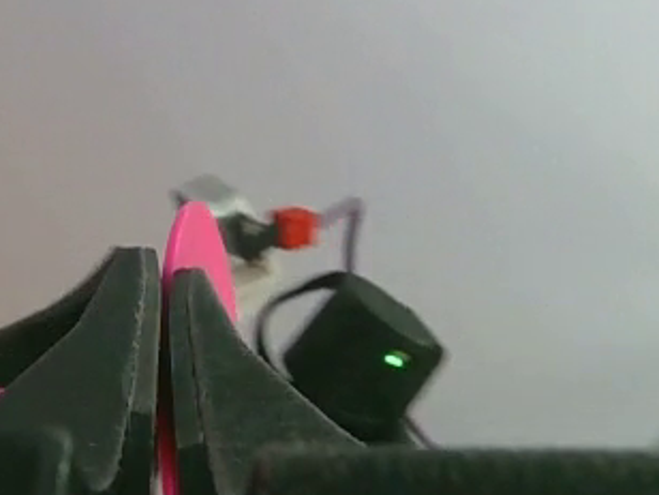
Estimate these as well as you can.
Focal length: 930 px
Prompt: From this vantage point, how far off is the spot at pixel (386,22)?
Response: Its depth is about 88.4 centimeters.

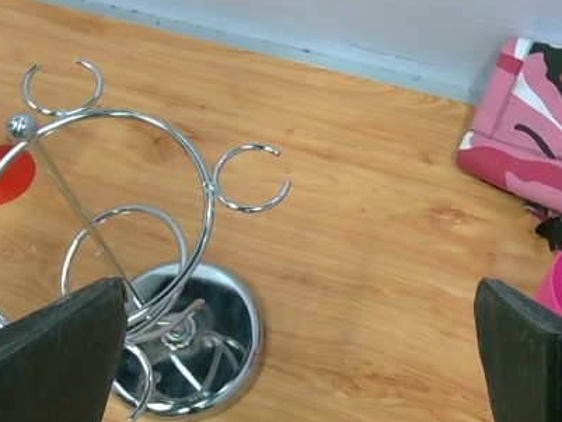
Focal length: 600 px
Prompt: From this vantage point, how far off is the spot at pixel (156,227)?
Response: Its depth is about 60.8 centimeters.

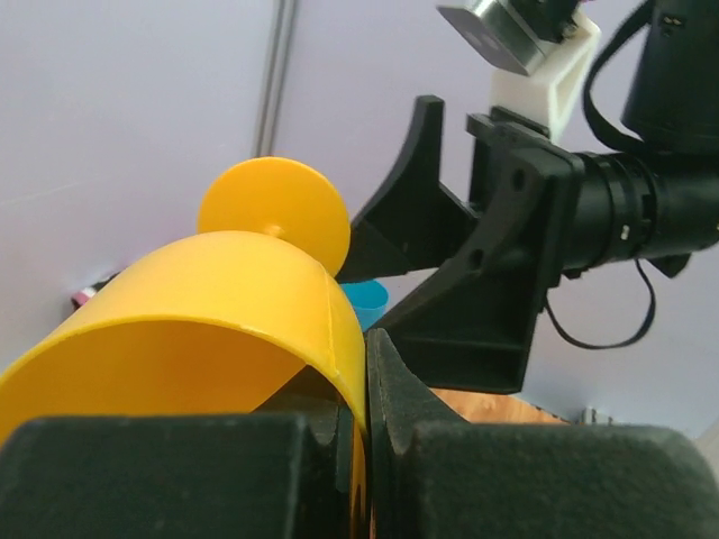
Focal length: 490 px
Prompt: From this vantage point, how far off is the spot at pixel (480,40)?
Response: Its depth is about 19.8 centimeters.

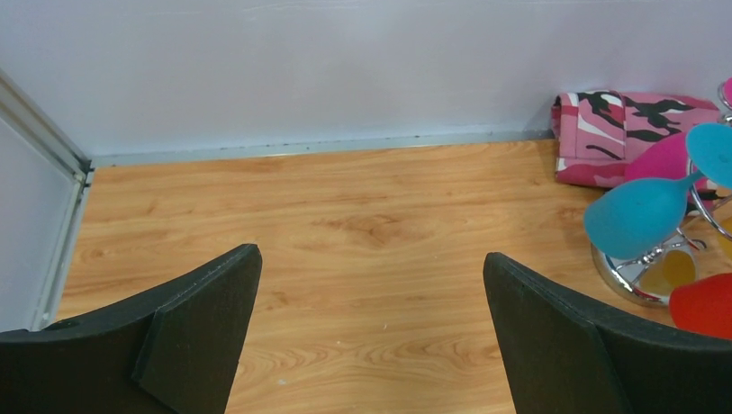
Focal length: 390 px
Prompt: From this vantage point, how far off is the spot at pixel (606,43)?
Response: Its depth is about 56.3 centimeters.

